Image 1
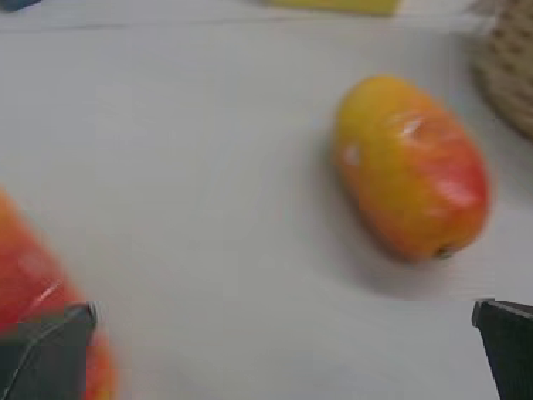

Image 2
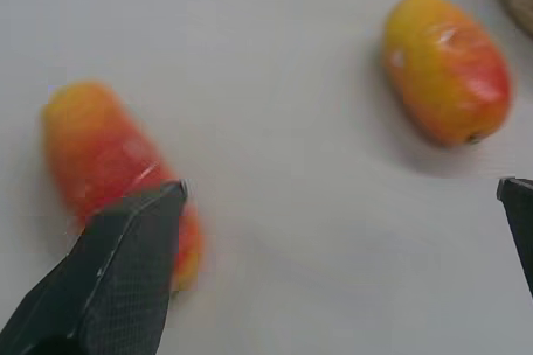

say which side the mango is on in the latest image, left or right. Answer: right
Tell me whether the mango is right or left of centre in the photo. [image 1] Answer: right
